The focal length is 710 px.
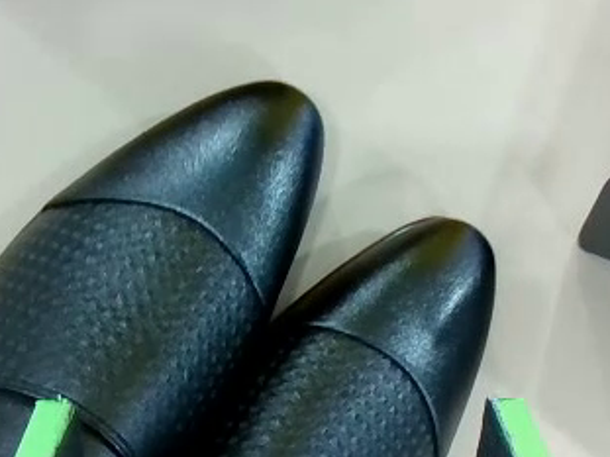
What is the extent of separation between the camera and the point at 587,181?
0.307 meters

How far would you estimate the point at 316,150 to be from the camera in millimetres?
248

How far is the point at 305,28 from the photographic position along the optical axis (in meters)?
0.285

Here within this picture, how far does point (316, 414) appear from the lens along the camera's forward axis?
0.206 metres

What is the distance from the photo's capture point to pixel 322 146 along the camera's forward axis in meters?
0.254

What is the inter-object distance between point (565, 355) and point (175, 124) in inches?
7.47

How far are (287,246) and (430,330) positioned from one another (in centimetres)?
5.5

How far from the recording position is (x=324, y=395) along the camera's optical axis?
0.693 feet

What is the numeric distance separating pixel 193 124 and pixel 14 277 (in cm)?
7.7

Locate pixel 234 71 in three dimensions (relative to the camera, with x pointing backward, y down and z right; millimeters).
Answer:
(-276, -62, -27)

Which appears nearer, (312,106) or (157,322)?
(157,322)

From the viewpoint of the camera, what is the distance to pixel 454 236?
9.82 inches

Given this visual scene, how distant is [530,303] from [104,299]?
7.05 inches

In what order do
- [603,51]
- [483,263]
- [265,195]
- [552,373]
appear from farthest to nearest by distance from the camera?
1. [603,51]
2. [552,373]
3. [483,263]
4. [265,195]

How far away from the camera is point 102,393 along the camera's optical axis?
0.596 feet

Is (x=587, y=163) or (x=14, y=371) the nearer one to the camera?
(x=14, y=371)

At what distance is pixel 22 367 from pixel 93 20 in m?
0.147

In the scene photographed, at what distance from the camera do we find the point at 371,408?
0.705 ft

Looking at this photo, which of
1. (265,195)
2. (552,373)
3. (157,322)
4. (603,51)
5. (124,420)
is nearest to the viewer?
(124,420)

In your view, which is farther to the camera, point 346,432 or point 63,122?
point 63,122

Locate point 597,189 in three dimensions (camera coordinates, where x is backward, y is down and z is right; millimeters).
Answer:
(-308, -18, 134)

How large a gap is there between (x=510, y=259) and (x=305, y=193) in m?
0.103

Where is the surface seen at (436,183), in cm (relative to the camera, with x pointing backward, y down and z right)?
(-28.9, -1.8, 5.4)
